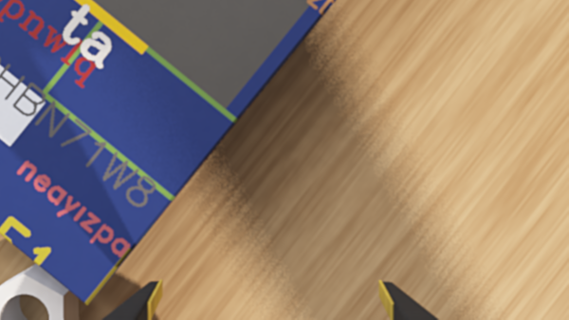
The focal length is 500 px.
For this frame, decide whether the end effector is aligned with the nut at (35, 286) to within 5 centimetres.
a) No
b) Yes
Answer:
a)
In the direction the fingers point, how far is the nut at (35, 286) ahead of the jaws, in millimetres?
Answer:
9 millimetres
